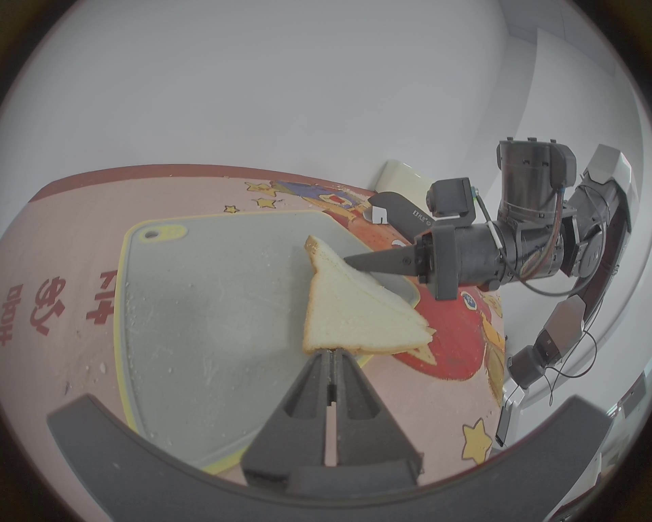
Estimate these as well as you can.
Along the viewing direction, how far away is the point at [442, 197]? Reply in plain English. It's roughly 131 mm from the lens.
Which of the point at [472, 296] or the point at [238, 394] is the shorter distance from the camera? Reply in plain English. The point at [238, 394], it seems.
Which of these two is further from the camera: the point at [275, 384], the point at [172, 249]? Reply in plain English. Probably the point at [172, 249].
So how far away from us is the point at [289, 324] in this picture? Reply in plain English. Roughly 111 mm.
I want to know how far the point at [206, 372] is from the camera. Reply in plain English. About 69 mm from the camera.
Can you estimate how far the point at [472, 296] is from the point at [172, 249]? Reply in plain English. Somewhere around 422 mm.
